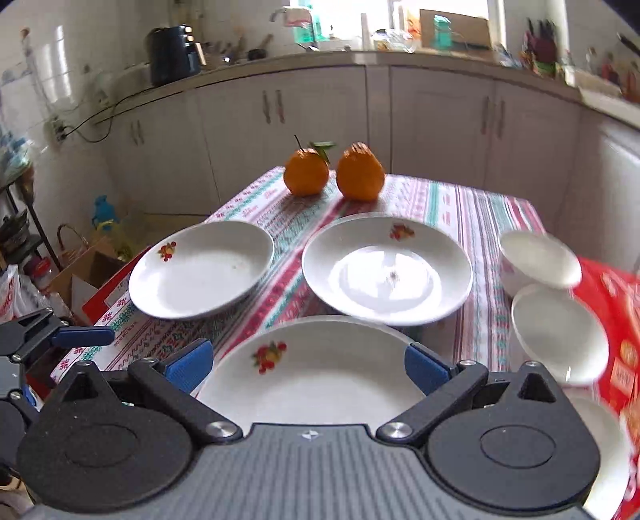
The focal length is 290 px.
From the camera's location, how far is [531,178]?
86.1cm

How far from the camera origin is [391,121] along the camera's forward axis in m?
0.949

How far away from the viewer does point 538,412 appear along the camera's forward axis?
52 millimetres

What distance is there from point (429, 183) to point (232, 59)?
1347 mm

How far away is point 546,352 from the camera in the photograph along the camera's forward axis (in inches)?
8.32

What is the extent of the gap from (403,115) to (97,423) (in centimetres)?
112.6

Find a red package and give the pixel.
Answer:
(617, 331)

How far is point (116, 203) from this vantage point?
160.4 centimetres

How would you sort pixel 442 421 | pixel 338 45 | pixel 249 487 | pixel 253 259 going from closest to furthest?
1. pixel 249 487
2. pixel 442 421
3. pixel 253 259
4. pixel 338 45

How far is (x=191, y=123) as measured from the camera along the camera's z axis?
1.186 m

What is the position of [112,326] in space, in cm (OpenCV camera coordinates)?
(-23.6, 6.2, 29.7)

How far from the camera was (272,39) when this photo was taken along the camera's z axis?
1.223 m

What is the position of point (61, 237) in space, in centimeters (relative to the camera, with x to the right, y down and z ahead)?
(-138.8, -20.8, 122.2)

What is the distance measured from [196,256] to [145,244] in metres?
1.442

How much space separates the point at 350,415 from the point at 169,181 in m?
1.603

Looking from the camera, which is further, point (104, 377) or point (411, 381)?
point (411, 381)

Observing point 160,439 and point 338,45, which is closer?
point 160,439

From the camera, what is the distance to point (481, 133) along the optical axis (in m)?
0.849
